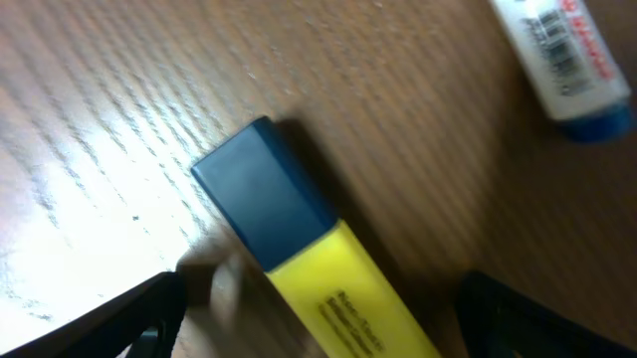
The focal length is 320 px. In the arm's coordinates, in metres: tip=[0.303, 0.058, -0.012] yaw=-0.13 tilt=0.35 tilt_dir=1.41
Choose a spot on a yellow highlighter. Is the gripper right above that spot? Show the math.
Yellow highlighter: at (338, 288)
Where the gripper would land: (314, 296)
Error right in the picture ~ 0.006 m
Error up in the picture ~ 0.008 m
Picture right, in the arm's axes = (cos(yaw), sin(yaw)) = (cos(-0.13), sin(-0.13)) = (0.992, -0.130)
Picture up, in the arm's axes = (-sin(yaw), cos(yaw)) = (0.130, 0.992)
Move = error right * picture right + error up * picture up = 0.006 * (0.992, -0.130) + 0.008 * (0.130, 0.992) = (0.007, 0.007) m
Target = tip + move = (0.303, 0.058) + (0.007, 0.007) = (0.310, 0.065) m
Distance to move = sqrt(0.007**2 + 0.007**2) = 0.010 m
Lined up (within 0.02 m)? 0.010 < 0.02, so yes
